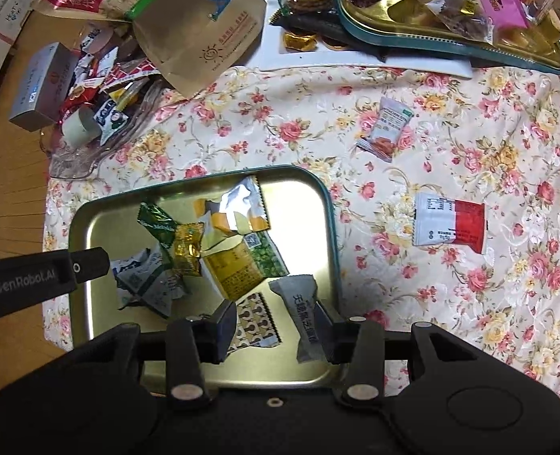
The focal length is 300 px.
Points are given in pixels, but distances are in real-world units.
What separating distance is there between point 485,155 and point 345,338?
0.840 ft

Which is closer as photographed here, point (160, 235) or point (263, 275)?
point (263, 275)

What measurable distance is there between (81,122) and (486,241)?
0.463 meters

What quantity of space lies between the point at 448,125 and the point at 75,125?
0.422 metres

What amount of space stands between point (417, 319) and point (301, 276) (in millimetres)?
115

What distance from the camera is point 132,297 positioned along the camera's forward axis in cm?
28.3

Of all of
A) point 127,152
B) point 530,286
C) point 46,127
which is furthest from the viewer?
point 46,127

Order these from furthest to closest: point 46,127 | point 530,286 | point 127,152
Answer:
point 46,127
point 127,152
point 530,286

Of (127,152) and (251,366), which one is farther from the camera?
(127,152)

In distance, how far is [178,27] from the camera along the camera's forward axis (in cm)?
24.4

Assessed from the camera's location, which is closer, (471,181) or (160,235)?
(471,181)

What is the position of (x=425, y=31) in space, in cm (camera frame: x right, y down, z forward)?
(13.7, -18.6, 21.3)

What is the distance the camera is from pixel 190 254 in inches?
11.09

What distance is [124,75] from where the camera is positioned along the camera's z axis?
28.5cm

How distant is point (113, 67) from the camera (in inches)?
12.10

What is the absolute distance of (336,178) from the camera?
0.894ft

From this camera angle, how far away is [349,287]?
0.260m

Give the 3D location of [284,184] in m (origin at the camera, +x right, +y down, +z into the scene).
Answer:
(0.004, -0.041, 0.279)

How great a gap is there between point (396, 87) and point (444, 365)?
0.931 feet

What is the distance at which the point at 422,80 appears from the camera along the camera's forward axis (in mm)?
255

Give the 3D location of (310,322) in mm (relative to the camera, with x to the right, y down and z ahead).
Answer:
(26, 81, 246)

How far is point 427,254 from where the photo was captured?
0.247 metres

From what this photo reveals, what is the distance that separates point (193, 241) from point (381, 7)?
29.2 cm
